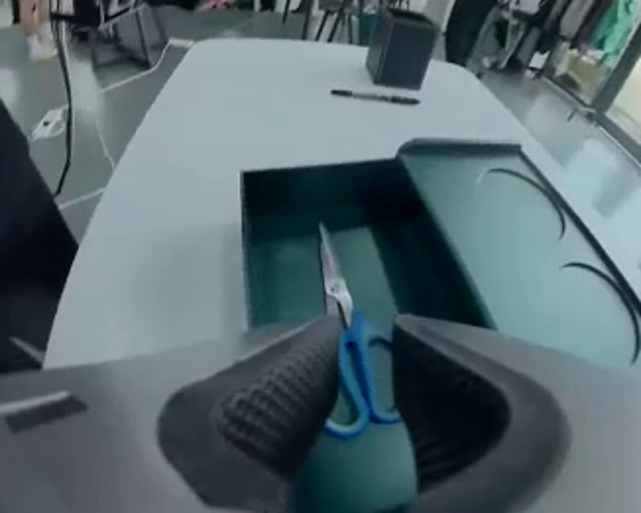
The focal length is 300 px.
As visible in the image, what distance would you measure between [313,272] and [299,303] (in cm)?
2.9

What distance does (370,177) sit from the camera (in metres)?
0.252

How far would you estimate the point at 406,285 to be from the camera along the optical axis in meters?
0.246

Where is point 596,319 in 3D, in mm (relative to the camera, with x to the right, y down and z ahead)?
(188, 58, 162)

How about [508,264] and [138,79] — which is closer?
[508,264]

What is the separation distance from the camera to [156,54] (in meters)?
1.948

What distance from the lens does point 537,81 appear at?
8.973 ft

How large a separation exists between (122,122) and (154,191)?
68.69 inches

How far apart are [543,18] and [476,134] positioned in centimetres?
365.6

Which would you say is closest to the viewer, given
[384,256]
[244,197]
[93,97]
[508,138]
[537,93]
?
[244,197]

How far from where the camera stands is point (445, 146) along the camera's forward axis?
0.236 meters

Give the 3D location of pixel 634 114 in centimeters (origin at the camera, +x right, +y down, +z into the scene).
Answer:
(330.6, -125.3, 183.6)

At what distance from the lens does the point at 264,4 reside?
9.291ft

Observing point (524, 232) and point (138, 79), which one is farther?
point (138, 79)

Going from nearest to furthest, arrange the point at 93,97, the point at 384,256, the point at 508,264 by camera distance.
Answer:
the point at 508,264, the point at 384,256, the point at 93,97

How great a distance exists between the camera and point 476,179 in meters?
0.228

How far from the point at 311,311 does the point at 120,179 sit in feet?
0.757

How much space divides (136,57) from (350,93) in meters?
2.502

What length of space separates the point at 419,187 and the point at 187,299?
19.8 cm

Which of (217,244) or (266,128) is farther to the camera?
(266,128)

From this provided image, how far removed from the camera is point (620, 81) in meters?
1.793

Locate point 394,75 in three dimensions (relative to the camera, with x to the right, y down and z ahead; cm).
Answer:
(12.1, -30.2, 42.4)

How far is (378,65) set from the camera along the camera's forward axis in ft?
1.355
